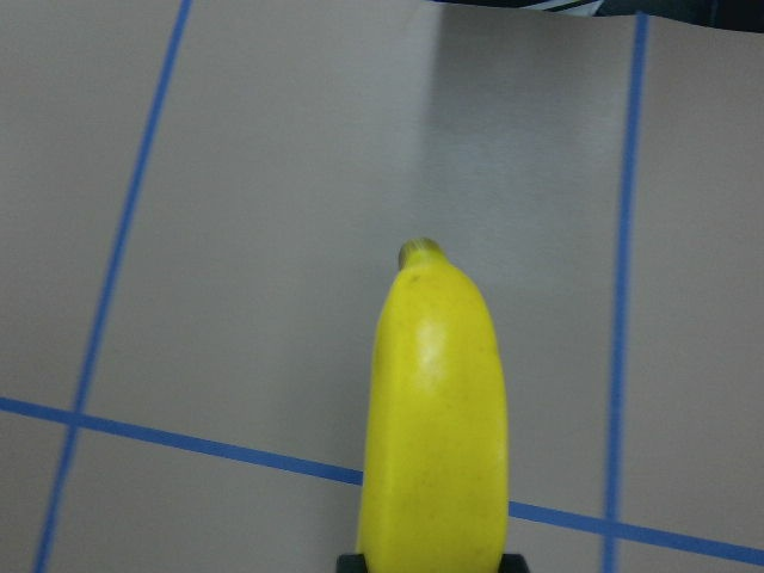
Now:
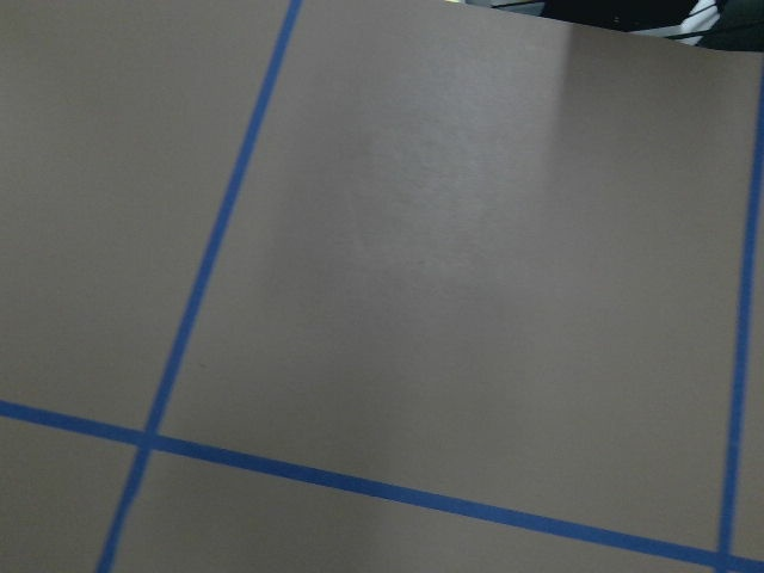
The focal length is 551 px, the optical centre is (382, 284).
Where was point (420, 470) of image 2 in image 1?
[222, 413]
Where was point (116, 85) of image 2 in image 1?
out of view
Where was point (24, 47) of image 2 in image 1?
out of view
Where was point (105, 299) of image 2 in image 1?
out of view
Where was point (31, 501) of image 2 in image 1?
out of view
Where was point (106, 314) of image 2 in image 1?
out of view
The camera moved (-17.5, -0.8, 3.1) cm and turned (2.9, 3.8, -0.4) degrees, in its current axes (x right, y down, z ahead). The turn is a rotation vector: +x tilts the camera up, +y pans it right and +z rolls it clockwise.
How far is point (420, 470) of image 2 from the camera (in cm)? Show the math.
Same point in image 1: (222, 413)
Lens distortion: small
With the camera's turn undone = (222, 413) rotated by (-2.9, -3.8, 0.4) degrees = (178, 445)
Disparity in x = 178 - 420 = -242 px
Pixels from centre = 178 - 382 = -204 px
Depth = (focal length × move right - pixels from centre × move ahead) / disparity = (551 × (-17.5) - (-204) × 3.1) / (-242) = (-9642.5 - (-632.4)) / (-242) = -9010.1 / (-242) = 37.2 cm
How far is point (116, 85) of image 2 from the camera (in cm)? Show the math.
Same point in image 1: out of view, so can't triangulate
Depth ≈ 45.7 cm
